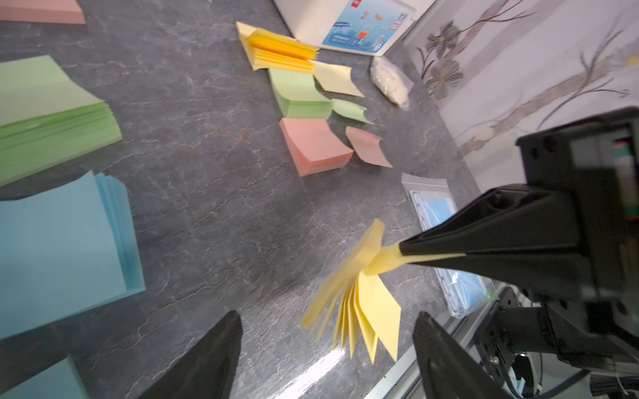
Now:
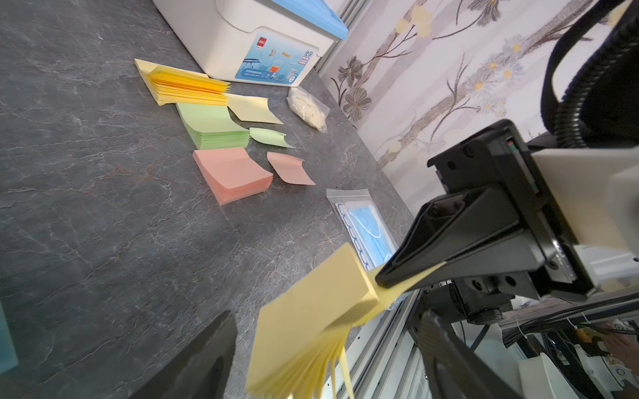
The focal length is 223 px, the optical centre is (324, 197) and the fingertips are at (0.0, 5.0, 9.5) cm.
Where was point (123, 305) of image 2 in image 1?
[218, 257]
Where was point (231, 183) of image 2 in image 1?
[312, 155]
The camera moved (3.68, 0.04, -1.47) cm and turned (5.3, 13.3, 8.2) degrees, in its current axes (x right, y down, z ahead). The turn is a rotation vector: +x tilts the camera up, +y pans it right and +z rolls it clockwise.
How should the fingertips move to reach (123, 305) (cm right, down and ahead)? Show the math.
Match in image 1: (218, 257)
Lens distortion: small
Corrected for the turn = (218, 257) rotated by (-5.3, -13.3, -8.2) degrees = (154, 313)
Parallax in x = 154 - 123 = 31 px
Pixels from centre = 154 - 324 = -170 px
Depth = (focal length * move right - pixels from centre * move ahead) / parallax = (223 * 3.68 - (-170) * (-1.47)) / 31 = (820.64 - 249.9) / 31 = 570.74 / 31 = 18.4 cm
Right of the camera ≈ -16.7 cm
Down from the camera ≈ 8.4 cm
Offset = (right, down, depth) - fingertips = (-16.7, 8.4, 18.4) - (0.0, 5.0, 9.5) = (-16.7, 3.4, 8.9) cm
If I closed now, would that point be between the fingertips? no
